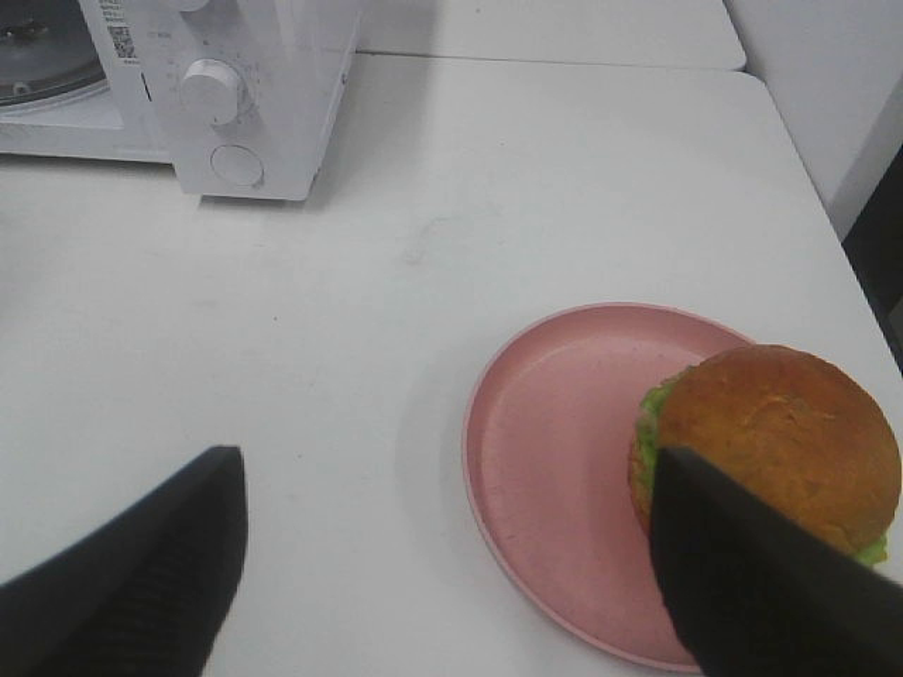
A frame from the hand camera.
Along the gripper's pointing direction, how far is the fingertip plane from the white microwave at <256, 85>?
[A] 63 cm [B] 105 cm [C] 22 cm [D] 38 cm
D
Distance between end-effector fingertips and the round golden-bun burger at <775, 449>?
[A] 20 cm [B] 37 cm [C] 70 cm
A
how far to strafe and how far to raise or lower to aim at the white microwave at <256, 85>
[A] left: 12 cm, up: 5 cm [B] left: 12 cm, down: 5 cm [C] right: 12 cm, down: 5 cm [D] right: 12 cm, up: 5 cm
A
